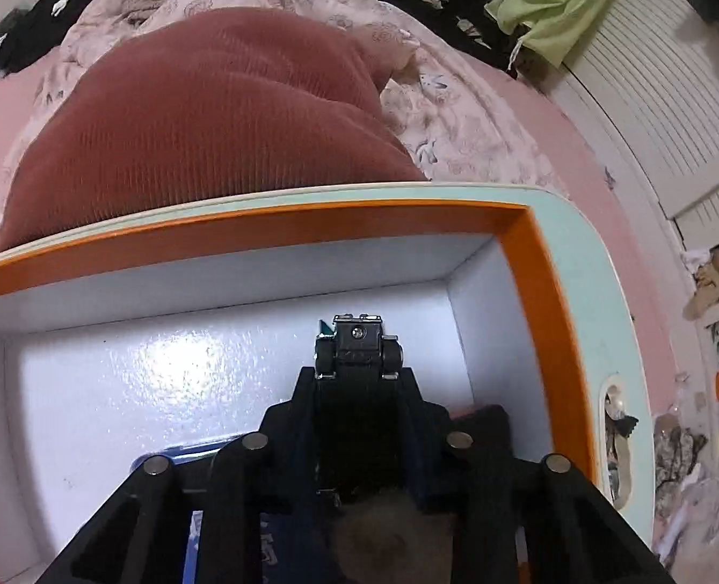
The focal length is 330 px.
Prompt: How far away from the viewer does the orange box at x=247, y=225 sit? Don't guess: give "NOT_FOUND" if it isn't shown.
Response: 8.1 cm

